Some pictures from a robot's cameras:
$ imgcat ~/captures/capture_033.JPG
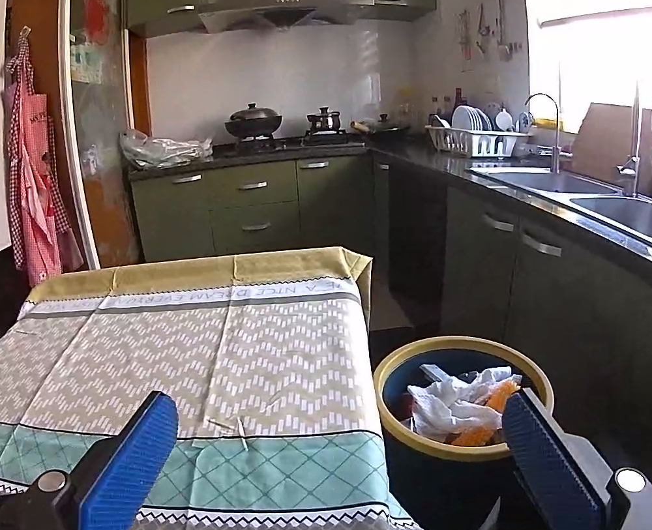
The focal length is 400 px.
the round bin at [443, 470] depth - 37.9 cm
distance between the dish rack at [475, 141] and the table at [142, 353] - 142.5 cm
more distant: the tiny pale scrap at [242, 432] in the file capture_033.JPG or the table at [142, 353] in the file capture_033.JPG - the table
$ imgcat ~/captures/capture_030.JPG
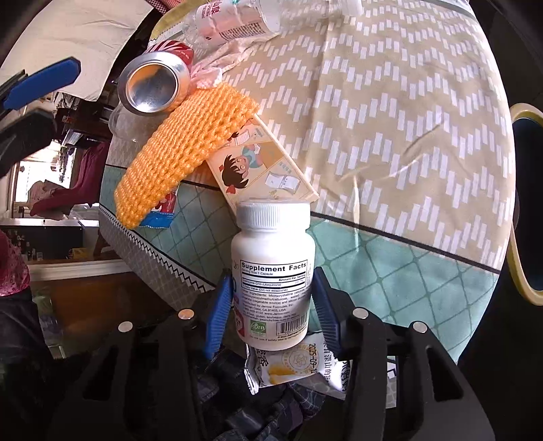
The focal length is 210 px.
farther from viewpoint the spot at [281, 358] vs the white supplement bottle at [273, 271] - the spot at [281, 358]
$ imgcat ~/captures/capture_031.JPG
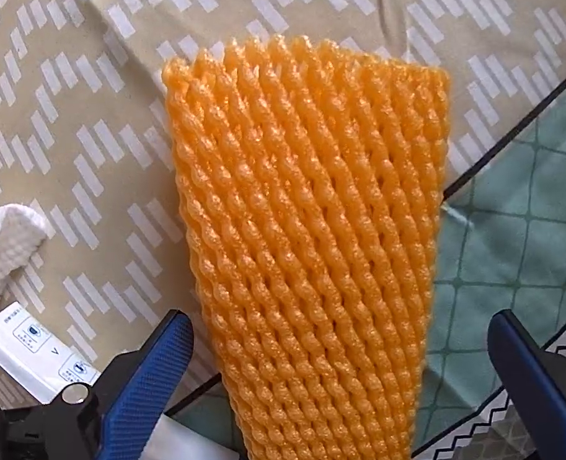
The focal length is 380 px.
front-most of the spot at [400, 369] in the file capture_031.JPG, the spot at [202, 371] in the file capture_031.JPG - the spot at [400, 369] in the file capture_031.JPG
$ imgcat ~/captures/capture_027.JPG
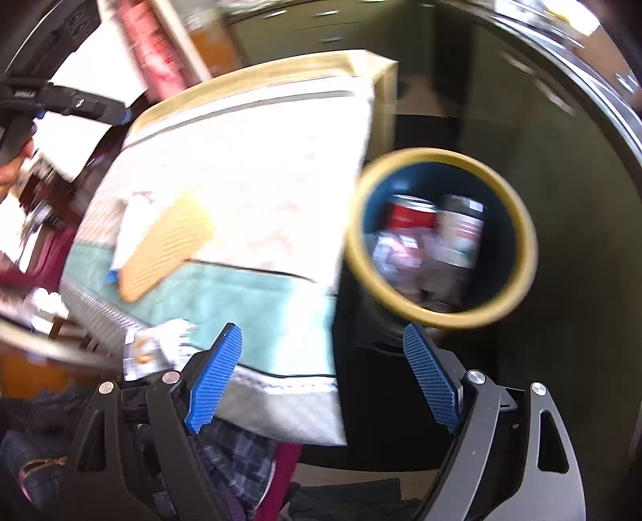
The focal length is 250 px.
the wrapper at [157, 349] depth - 18.4 cm
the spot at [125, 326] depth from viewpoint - 23.7 cm
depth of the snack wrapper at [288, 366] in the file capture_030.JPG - 11.9 cm
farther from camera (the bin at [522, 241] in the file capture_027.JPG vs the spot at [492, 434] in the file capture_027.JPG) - the bin at [522, 241] in the file capture_027.JPG
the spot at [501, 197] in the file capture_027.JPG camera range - 25.2 cm
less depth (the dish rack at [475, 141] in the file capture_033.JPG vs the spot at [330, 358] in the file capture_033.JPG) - the spot at [330, 358] in the file capture_033.JPG
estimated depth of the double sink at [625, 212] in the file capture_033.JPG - 86.9 cm
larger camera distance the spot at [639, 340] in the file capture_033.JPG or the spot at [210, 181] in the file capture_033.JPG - the spot at [210, 181] in the file capture_033.JPG
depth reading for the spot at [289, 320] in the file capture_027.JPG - 19.8 cm
